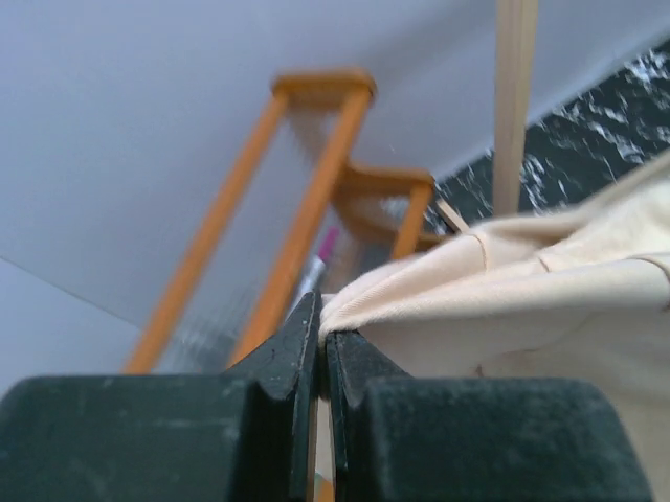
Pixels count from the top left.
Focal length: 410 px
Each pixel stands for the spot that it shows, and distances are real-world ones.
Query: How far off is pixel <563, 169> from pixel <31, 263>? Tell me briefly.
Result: Approximately 717 mm.
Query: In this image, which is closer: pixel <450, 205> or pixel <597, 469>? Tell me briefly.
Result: The closer one is pixel <597, 469>.
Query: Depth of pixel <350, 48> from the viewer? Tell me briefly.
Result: 467 mm or so.
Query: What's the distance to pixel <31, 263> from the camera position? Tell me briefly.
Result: Looks like 475 mm.
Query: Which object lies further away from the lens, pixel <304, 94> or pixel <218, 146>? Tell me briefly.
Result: Looks like pixel <218, 146>.
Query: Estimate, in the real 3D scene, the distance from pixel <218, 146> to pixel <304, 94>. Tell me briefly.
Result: Best guess: 133 mm.
